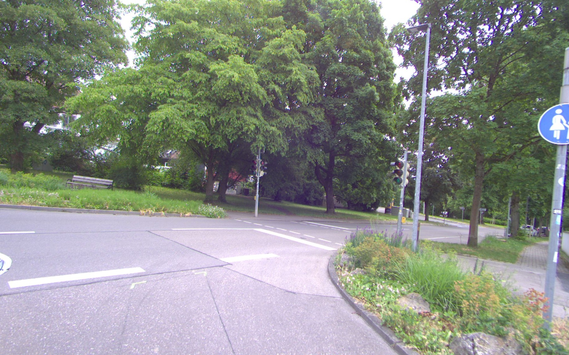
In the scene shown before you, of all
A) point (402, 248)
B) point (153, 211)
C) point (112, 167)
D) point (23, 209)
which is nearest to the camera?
point (402, 248)

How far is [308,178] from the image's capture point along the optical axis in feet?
112

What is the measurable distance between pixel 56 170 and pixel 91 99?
23.9 meters

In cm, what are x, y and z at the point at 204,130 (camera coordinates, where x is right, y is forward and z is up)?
(-387, 1383, 253)

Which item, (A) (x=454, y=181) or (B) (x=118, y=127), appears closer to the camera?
(B) (x=118, y=127)

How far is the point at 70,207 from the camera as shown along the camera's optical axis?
9207 mm

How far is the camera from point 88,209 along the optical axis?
9.50 m

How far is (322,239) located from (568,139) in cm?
784

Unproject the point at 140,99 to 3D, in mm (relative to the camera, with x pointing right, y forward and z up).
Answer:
(-7174, 14466, 4076)

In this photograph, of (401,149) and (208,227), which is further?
(401,149)

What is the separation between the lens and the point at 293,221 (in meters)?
16.6

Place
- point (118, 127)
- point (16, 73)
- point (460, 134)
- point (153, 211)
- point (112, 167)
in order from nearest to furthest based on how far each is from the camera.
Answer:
point (460, 134) → point (153, 211) → point (118, 127) → point (16, 73) → point (112, 167)

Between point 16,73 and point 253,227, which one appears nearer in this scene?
point 253,227

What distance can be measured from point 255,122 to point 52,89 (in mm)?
16224

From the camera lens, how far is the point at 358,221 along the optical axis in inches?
917

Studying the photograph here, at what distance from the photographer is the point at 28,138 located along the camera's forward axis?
18.6m

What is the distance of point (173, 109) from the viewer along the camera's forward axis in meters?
13.0

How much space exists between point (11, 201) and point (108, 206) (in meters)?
2.44

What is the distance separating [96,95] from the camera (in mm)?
12370

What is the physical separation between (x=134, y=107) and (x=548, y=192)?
17098 millimetres

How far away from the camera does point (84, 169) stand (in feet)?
92.2

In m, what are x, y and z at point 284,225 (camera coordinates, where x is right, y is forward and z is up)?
(-0.07, 13.43, -1.79)

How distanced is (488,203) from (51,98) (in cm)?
6629
